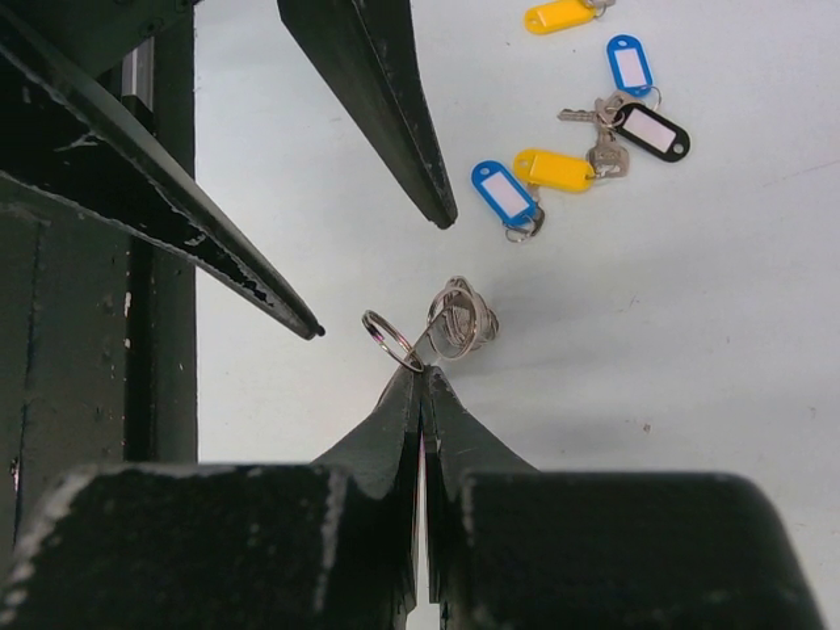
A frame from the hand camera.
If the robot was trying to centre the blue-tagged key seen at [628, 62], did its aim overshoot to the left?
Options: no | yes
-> yes
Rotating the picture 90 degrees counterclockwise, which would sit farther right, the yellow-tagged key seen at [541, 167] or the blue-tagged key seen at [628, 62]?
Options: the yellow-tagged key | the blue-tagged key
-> the yellow-tagged key
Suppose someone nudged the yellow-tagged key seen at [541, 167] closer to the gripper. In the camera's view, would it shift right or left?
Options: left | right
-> left
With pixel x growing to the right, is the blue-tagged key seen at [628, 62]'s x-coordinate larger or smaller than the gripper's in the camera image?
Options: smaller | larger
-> larger
